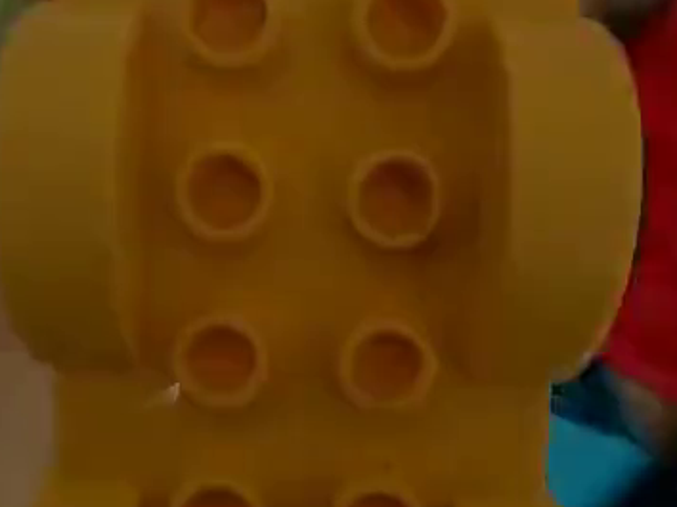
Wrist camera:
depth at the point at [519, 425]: 3 inches.
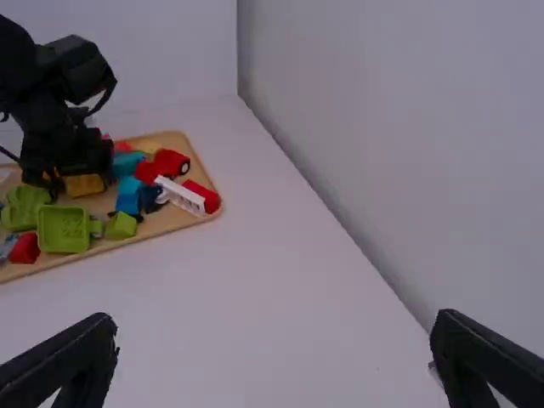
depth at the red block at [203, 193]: 21 inches.
